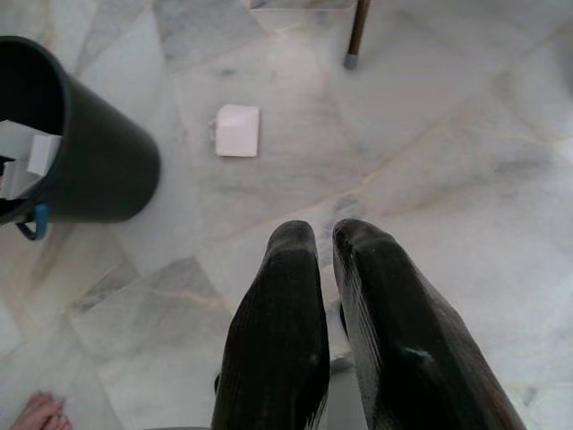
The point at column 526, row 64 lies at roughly 63 cm from the camera.
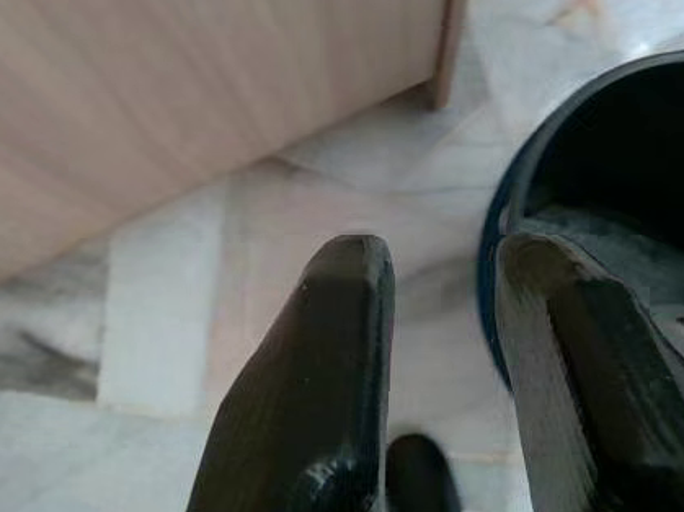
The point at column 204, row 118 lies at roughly 53 cm from the camera.
